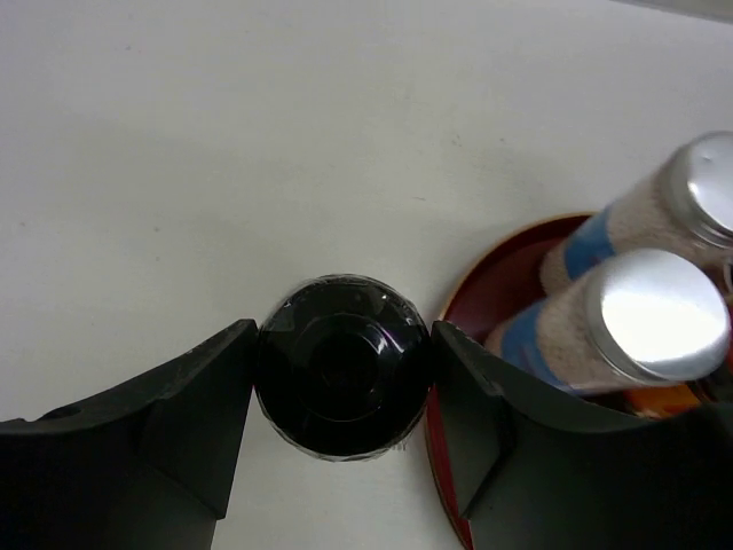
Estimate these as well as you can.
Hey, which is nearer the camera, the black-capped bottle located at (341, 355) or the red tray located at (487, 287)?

black-capped bottle

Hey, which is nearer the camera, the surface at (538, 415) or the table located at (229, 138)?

surface at (538, 415)

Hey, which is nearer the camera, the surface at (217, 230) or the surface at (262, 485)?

surface at (262, 485)

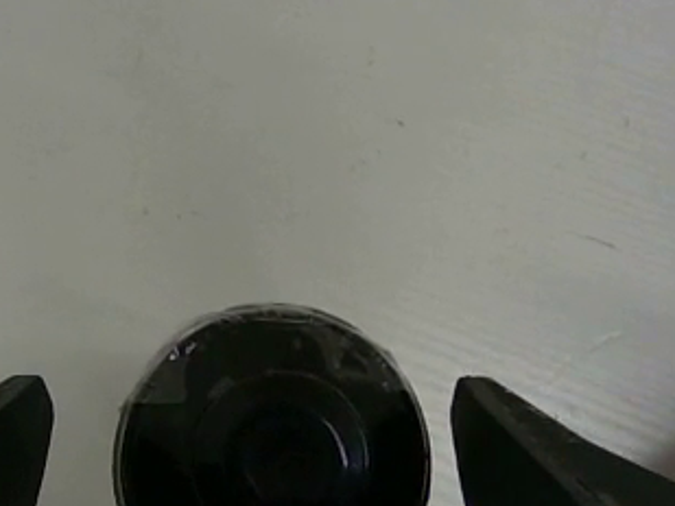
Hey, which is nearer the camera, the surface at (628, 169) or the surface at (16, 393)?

surface at (16, 393)

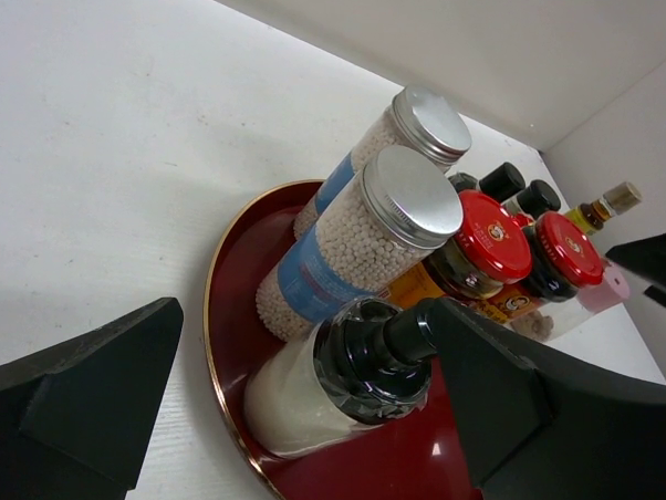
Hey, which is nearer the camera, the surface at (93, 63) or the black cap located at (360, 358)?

black cap located at (360, 358)

